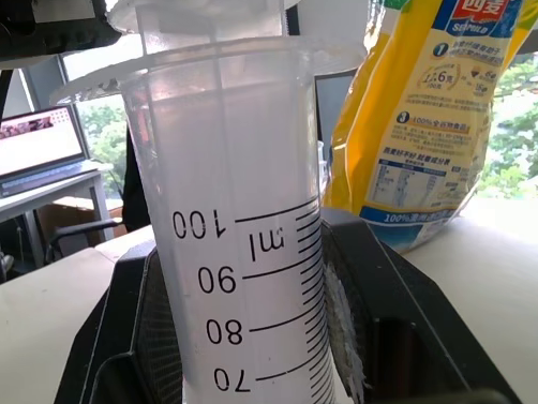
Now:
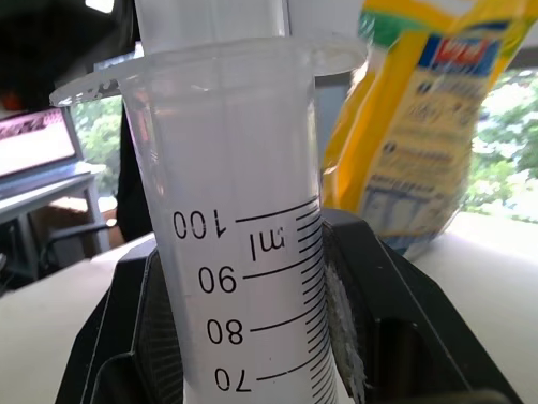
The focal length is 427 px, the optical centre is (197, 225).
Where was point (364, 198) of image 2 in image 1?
[377, 172]
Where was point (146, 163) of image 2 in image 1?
on the gripper
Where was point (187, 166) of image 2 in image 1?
moved
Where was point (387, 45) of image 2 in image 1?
[401, 3]
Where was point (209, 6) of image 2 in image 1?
moved
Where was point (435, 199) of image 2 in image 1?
[452, 173]
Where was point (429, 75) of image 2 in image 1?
[445, 36]
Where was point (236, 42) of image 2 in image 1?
moved
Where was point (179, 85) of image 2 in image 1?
moved
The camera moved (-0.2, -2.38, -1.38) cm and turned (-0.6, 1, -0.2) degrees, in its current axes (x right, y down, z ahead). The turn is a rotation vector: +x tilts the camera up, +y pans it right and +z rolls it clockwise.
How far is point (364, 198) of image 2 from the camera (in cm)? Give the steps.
In image 1: (377, 172)
Lens distortion: small
Without the rotation = (377, 172) rotated by (0.6, -1, 0.2) degrees = (369, 168)
Disparity in y = 168 - 198 = -30 px
Pixels from centre = 168 - 225 = -57 px
Depth = (focal length · move down - pixels from centre · move ahead) / disparity = (427 · (-2.38) - (-57) · (-1.38)) / (-30) = (-1016.26 - 78.66) / (-30) = -1094.92 / (-30) = 36.5 cm
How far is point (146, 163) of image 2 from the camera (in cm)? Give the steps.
In image 1: it moves with the camera, so can't triangulate
Estimated depth ≈ 7.8 cm
